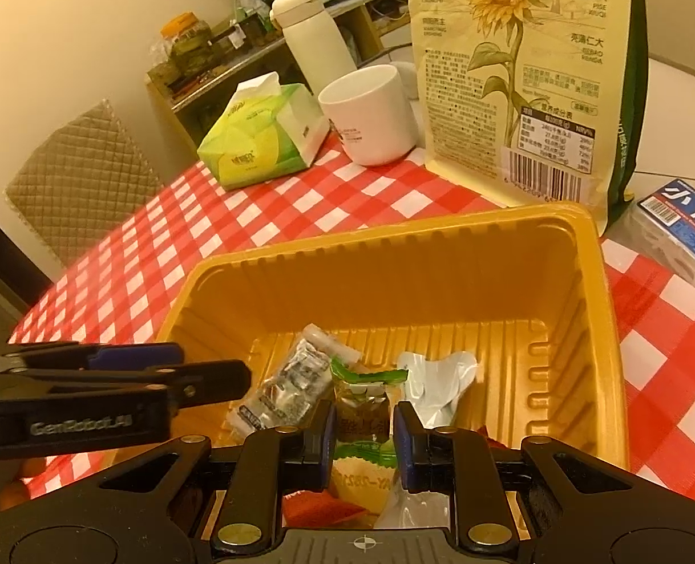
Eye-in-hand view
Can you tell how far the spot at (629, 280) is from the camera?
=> 8.9 in
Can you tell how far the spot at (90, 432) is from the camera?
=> 4.6 in
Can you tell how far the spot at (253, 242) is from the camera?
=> 17.2 in
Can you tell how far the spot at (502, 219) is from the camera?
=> 8.6 in
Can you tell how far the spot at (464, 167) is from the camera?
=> 13.8 in
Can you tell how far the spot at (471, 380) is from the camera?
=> 8.6 in
